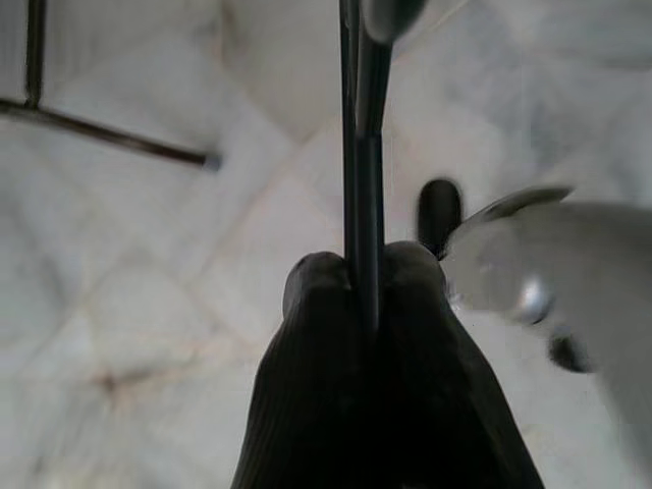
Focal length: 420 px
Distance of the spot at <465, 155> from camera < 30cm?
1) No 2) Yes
1

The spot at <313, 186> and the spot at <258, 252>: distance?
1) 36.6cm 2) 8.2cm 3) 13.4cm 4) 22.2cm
3

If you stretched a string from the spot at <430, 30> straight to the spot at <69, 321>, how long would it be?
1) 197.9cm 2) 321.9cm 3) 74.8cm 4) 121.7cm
3

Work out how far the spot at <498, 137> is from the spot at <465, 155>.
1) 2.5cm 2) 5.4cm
2

